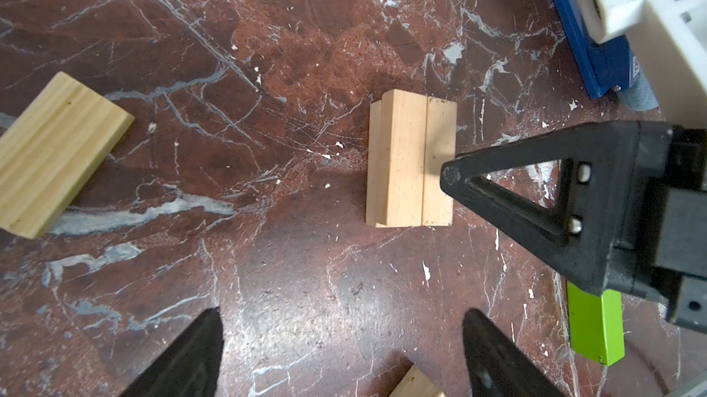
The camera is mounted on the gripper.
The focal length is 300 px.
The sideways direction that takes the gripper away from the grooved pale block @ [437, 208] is left.
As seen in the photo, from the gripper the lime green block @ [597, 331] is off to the right.
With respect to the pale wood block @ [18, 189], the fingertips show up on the right side of the frame.
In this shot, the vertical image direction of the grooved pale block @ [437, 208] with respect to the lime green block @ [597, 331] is up.
